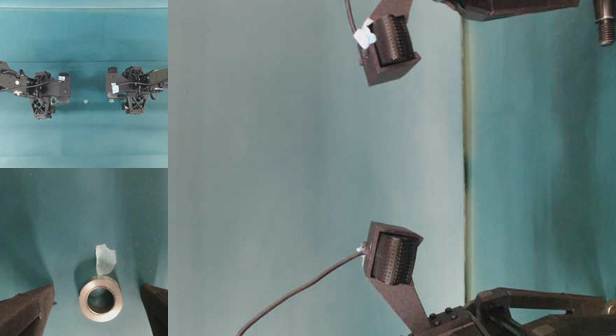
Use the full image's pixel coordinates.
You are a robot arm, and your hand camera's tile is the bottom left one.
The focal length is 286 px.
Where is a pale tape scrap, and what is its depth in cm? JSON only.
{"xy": [105, 259], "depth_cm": 14.7}
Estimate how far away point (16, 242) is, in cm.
14.4
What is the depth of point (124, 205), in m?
0.141
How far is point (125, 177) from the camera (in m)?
0.138
